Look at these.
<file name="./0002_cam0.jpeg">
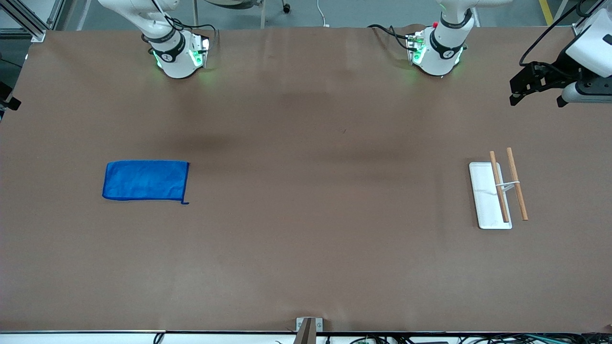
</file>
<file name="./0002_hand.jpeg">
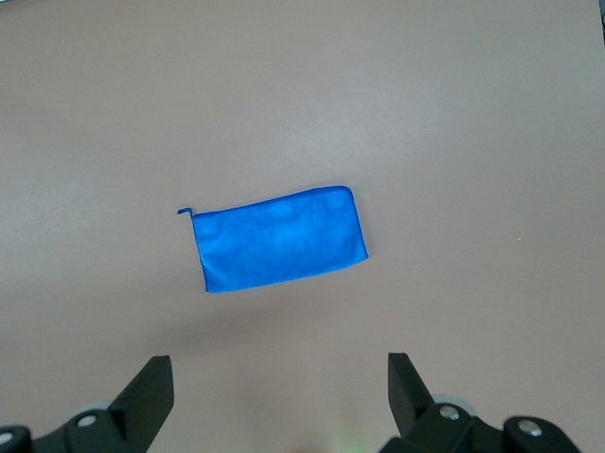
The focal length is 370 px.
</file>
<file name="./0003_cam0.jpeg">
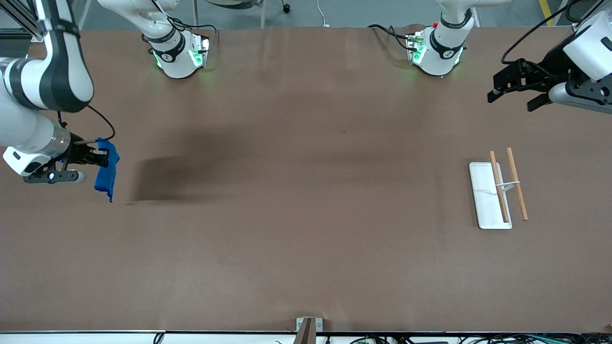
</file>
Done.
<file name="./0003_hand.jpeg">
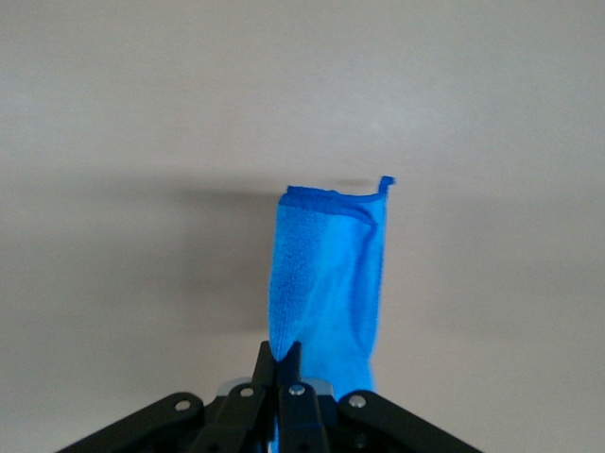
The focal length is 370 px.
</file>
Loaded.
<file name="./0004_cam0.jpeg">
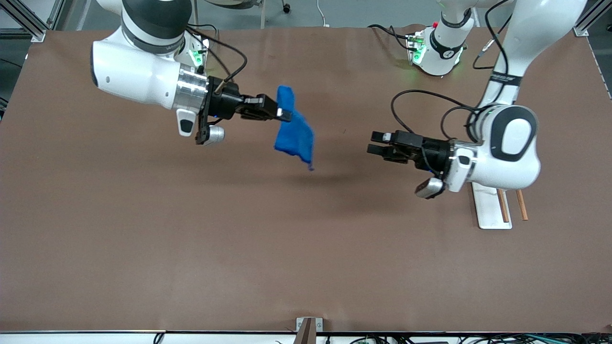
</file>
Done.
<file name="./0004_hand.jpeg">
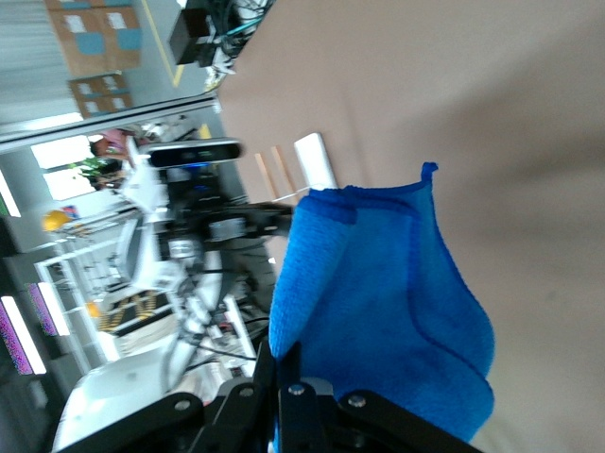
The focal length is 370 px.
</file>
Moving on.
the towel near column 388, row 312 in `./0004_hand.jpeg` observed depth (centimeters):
17.6
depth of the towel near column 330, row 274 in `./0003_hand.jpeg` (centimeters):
16.0
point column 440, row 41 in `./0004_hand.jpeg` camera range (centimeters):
52.8
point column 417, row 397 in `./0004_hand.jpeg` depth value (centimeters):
16.0
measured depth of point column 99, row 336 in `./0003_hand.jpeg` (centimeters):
42.2
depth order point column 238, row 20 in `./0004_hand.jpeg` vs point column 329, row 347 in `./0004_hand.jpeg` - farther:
point column 238, row 20 in `./0004_hand.jpeg`
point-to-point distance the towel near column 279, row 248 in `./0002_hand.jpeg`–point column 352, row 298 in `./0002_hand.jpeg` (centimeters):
16.2
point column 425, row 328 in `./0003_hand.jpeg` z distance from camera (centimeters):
41.5
